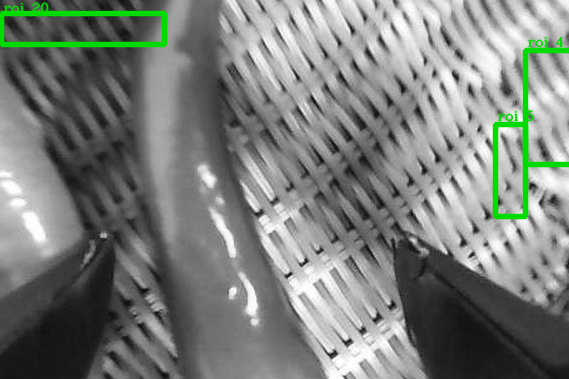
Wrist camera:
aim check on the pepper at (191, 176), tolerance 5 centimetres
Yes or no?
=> yes
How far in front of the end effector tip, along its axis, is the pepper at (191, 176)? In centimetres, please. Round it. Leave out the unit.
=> 1
